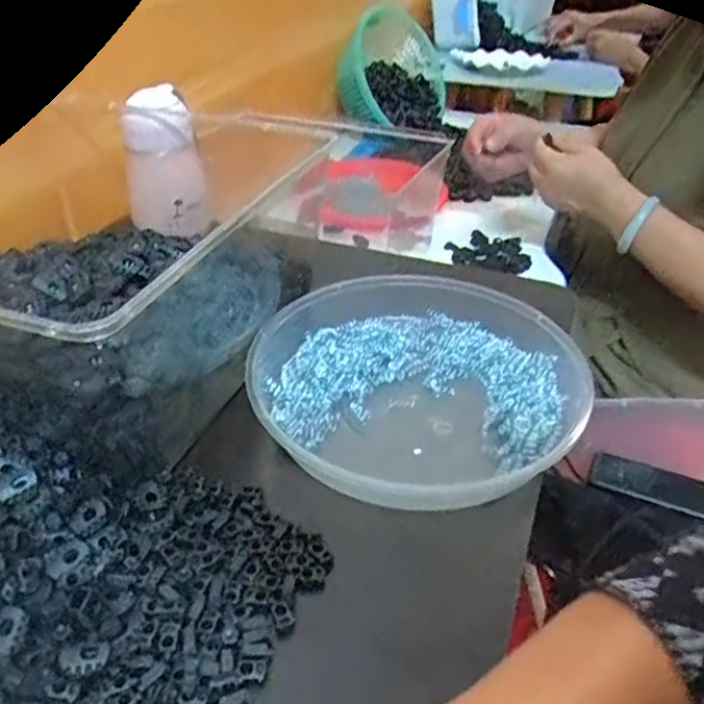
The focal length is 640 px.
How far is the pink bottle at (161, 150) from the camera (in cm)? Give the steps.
Opposite edges: (158, 84), (174, 235)
Actual size ≈ 14.5 cm
Size in the image = sqrt((174 - 158)^2 + (235 - 84)^2) = 152 px
Distance from the camera = focal length * actual size / size in the image = 640 * 14.5 / 152 = 61.1 cm
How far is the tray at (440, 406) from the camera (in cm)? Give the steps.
Opposite edges: (245, 390), (594, 390)
Actual size ≈ 25.4 cm
Size in the image = 594 - 245 = 349 px
Distance from the camera = focal length * actual size / size in the image = 640 * 25.4 / 349 = 46.6 cm
